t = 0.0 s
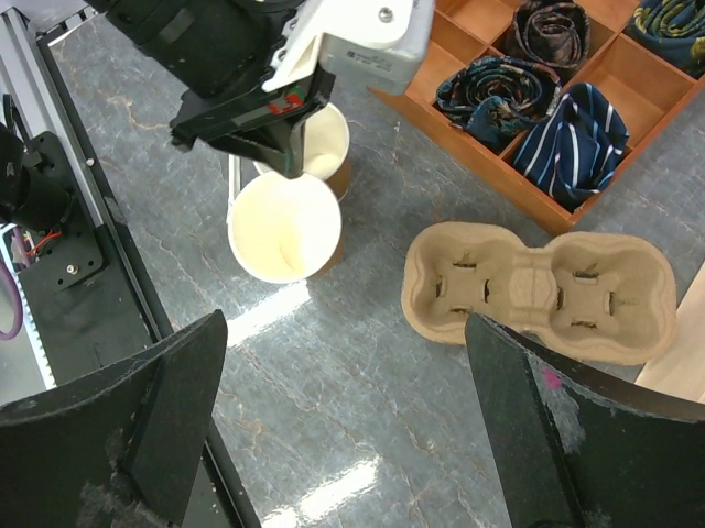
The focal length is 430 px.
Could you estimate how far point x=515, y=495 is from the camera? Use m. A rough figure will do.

0.11

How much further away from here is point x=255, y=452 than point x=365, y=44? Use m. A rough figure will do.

0.25

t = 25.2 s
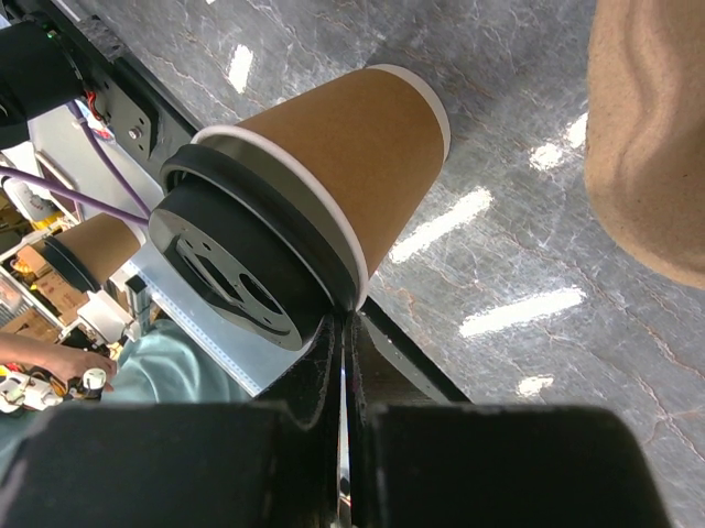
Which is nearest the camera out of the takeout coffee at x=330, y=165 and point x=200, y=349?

takeout coffee at x=330, y=165

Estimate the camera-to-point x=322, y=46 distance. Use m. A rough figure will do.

0.21

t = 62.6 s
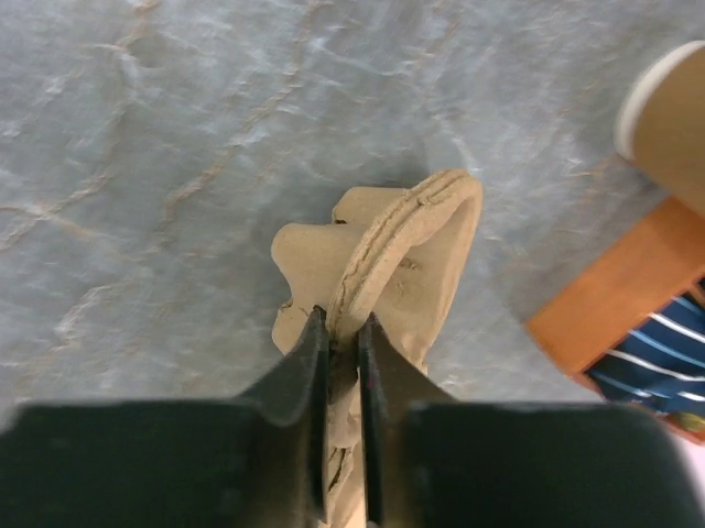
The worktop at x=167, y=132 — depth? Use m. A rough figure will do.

0.16

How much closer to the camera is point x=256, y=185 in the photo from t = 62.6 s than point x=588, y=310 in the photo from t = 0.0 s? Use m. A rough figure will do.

0.21

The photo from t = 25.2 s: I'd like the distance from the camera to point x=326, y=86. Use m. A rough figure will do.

0.17

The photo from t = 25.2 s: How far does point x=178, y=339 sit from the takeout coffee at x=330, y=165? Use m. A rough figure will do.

1.10

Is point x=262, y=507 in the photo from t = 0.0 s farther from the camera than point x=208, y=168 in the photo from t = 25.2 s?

yes

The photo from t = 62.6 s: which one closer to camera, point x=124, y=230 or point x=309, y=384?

point x=309, y=384

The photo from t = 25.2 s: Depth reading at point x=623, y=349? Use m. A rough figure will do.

0.22

